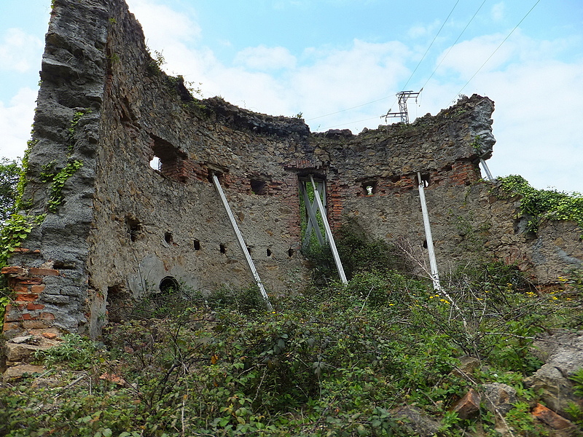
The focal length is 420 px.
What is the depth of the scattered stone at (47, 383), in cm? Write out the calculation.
Endpoints: (32, 382), (60, 383)
Actual size: about 22.5 cm
Size in pixels = sqrt((60 - 32)^2 + (383 - 382)^2) = 28 px
Distance = focal length * actual size / size in pixels = 420 * 22.5 / 28 = 337.5 cm
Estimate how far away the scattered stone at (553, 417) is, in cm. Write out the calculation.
Endpoints: (533, 408), (567, 427)
Actual size: about 24.8 cm
Size in pixels = sqrt((567 - 533)^2 + (427 - 408)^2) = 39 px
Distance = focal length * actual size / size in pixels = 420 * 24.8 / 39 = 267.1 cm
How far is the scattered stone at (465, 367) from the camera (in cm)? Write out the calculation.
Endpoints: (450, 372), (480, 361)
Actual size: about 24.4 cm
Size in pixels = sqrt((480 - 450)^2 + (372 - 361)^2) = 32 px
Distance = focal length * actual size / size in pixels = 420 * 24.4 / 32 = 320.2 cm
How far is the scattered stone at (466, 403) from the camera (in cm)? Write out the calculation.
Endpoints: (479, 395), (458, 417)
Actual size: about 20.1 cm
Size in pixels = sqrt((479 - 458)^2 + (417 - 395)^2) = 30 px
Distance = focal length * actual size / size in pixels = 420 * 20.1 / 30 = 281.4 cm
